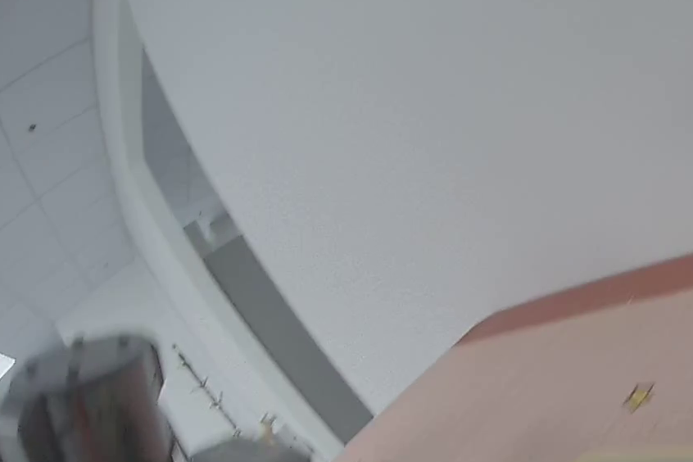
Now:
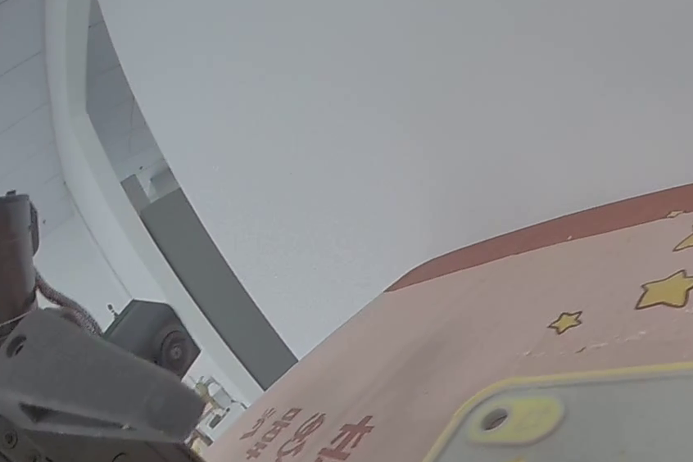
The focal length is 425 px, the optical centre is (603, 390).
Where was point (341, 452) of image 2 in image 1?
out of view
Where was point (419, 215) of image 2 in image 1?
[484, 272]
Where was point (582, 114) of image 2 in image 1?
[633, 179]
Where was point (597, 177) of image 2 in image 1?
[652, 236]
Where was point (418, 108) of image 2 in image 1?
[478, 175]
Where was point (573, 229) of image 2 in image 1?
[633, 289]
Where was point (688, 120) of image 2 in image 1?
out of view
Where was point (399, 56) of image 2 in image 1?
[456, 128]
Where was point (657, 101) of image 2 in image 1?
out of view
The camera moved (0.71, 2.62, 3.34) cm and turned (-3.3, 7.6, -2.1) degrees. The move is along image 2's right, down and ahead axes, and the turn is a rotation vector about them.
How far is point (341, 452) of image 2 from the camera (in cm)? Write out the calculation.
Match in image 1: out of view, so can't triangulate
Depth ≈ 22.1 cm
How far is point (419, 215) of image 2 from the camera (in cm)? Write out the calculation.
Match in image 1: (484, 272)
Lens distortion: too large to triangulate
Depth ≈ 54.3 cm
